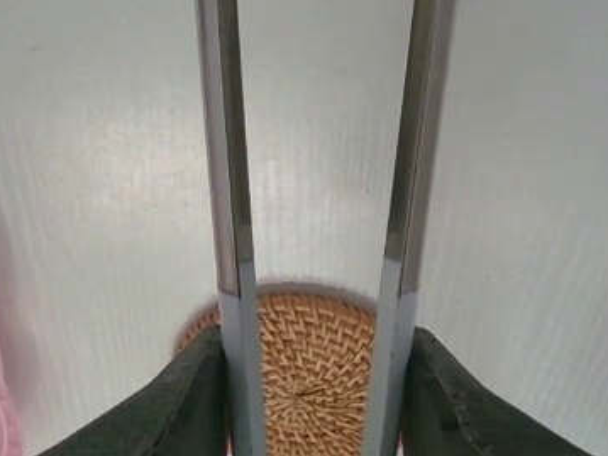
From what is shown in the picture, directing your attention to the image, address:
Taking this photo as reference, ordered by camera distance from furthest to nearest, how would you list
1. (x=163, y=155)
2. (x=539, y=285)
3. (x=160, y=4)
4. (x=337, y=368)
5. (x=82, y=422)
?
(x=82, y=422) → (x=337, y=368) → (x=539, y=285) → (x=163, y=155) → (x=160, y=4)

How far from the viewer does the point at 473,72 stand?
205 mm

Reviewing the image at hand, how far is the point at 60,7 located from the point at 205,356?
126 millimetres

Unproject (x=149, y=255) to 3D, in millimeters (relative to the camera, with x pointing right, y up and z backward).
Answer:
(-53, -9, -252)

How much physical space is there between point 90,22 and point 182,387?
0.133 metres

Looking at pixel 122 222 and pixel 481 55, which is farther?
pixel 122 222

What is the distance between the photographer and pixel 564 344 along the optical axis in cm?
26.6

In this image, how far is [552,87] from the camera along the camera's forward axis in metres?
0.206

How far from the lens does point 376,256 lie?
24.6 cm

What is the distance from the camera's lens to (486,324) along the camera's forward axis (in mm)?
262

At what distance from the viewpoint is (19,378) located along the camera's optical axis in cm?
29.5

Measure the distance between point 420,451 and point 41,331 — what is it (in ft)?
0.671

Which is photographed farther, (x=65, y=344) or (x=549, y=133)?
(x=65, y=344)

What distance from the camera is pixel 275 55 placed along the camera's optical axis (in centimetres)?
20.6

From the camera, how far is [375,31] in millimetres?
200

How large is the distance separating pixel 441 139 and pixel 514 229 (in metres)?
0.042

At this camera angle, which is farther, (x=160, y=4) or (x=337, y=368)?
(x=337, y=368)

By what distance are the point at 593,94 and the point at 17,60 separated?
0.165 meters

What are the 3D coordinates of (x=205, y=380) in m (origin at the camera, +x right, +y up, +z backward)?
(-0.015, -0.023, -0.110)

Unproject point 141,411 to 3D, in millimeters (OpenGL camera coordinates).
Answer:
(-22, -25, -98)

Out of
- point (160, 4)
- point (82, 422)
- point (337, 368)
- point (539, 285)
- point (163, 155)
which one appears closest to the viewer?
point (160, 4)

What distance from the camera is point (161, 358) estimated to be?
28.3cm

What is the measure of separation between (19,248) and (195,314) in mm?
65
